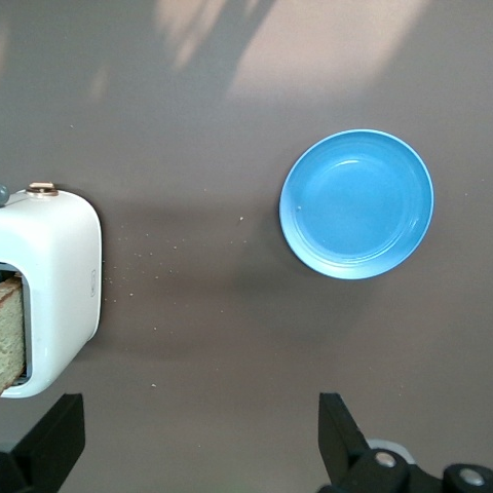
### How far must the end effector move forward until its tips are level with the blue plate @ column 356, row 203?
38.2cm

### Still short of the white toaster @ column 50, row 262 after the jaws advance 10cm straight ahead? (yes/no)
yes

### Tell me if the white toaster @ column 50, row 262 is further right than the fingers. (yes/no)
no

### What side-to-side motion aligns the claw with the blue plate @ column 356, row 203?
right: 18.3cm

